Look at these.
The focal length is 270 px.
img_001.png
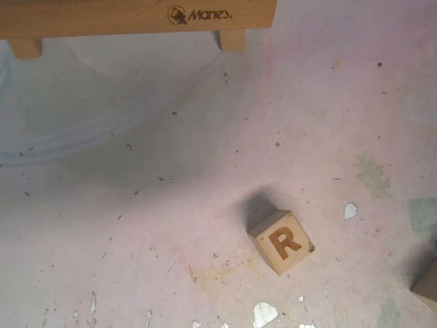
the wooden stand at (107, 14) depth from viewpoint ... 16.0 centimetres
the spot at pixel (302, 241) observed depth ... 17.9 centimetres
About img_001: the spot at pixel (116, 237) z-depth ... 19.7 centimetres
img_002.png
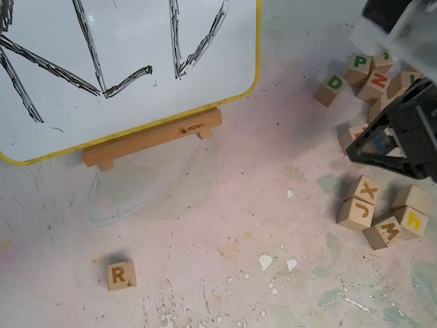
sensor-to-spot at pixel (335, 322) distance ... 33.5 centimetres
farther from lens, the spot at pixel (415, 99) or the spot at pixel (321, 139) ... The spot at pixel (321, 139)
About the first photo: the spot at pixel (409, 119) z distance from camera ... 22.1 centimetres
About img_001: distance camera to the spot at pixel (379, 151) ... 21.7 centimetres
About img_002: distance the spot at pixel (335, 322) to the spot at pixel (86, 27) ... 43.0 centimetres
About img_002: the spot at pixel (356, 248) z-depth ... 37.2 centimetres
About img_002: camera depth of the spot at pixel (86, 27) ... 28.2 centimetres
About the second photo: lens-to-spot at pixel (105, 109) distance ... 33.3 centimetres
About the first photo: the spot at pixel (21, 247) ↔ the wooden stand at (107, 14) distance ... 16.9 centimetres
